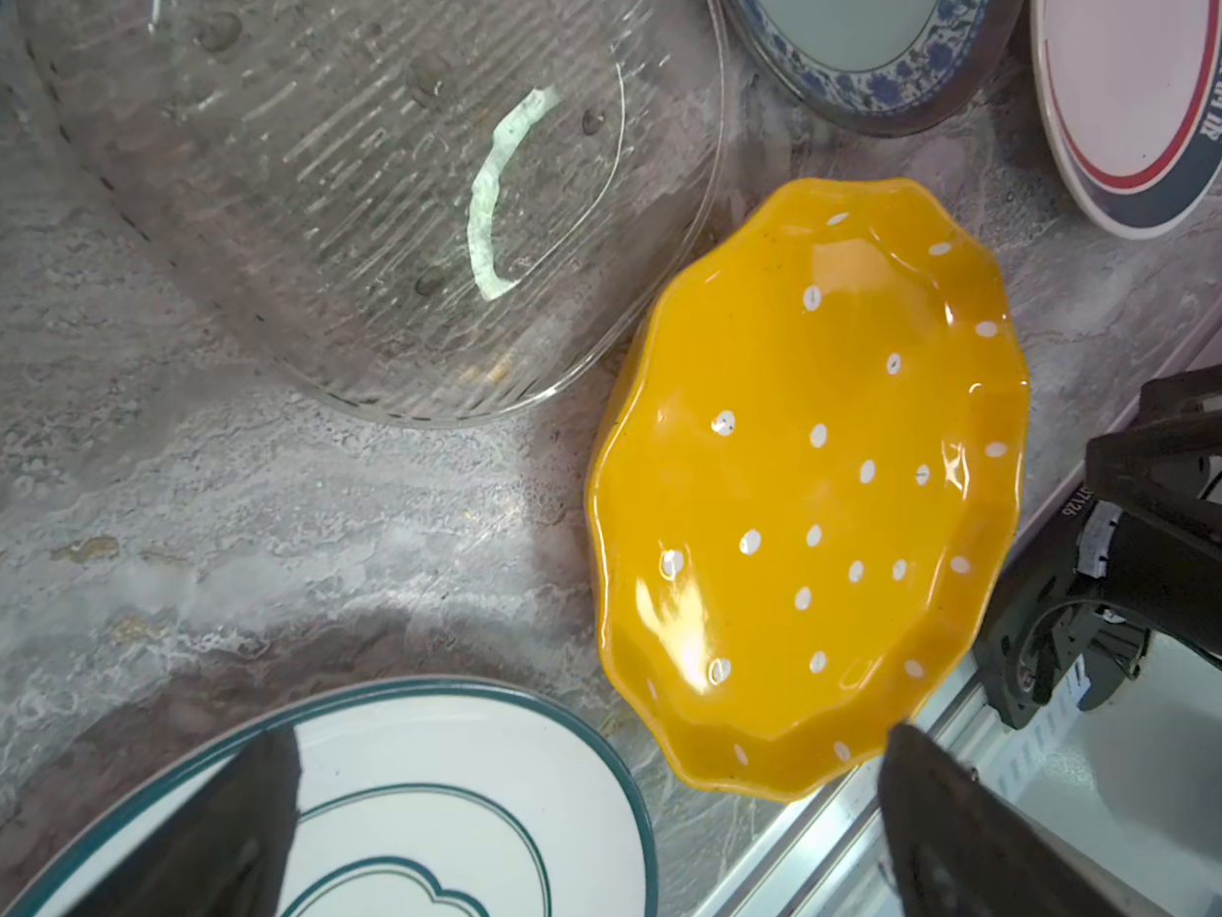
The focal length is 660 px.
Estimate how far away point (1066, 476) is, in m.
0.33
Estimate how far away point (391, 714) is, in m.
0.17
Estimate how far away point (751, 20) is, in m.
0.19
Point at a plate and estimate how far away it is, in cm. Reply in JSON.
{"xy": [802, 498], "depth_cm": 23.3}
